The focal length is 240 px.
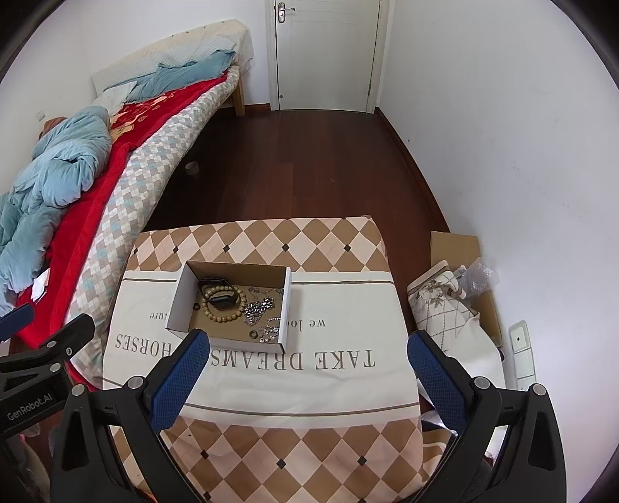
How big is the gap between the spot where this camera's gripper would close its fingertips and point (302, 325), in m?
0.26

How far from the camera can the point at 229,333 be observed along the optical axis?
371mm

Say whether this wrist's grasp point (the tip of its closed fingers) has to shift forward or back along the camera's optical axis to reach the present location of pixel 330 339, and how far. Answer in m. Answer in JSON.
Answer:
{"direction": "forward", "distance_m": 0.242}

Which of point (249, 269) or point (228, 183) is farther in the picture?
point (228, 183)

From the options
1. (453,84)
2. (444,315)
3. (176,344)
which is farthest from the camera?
(453,84)

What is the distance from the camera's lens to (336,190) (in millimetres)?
1226

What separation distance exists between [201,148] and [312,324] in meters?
1.65

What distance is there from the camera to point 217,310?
1.284 feet

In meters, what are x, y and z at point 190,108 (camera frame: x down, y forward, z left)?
(-0.745, 0.872, 0.569)

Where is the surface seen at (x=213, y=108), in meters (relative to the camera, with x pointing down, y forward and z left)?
(-0.837, 1.021, 0.512)

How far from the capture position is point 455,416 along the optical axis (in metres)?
0.06

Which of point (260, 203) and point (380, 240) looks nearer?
point (380, 240)

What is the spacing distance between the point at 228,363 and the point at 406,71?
182.1 cm

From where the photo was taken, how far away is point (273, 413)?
1.000ft

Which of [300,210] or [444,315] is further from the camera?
[300,210]

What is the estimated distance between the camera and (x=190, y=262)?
363mm

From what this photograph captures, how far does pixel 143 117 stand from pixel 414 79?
1607mm

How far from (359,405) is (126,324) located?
1.496 feet

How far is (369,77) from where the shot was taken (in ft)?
5.03

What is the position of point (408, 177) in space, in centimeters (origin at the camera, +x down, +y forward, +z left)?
(-53.5, 133.1, -62.9)

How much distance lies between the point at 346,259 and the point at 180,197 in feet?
3.82

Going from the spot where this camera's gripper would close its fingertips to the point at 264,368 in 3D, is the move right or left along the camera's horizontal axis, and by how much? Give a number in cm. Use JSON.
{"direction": "left", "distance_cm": 6.9}

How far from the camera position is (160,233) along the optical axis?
1.580 ft

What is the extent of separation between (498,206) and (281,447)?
933 millimetres

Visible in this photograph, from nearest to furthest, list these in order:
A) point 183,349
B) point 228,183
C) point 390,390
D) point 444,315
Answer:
point 183,349, point 390,390, point 444,315, point 228,183

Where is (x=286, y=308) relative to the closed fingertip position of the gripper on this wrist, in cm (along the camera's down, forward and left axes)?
(2.8, 20.4, 3.1)

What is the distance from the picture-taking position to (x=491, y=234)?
68.9 centimetres
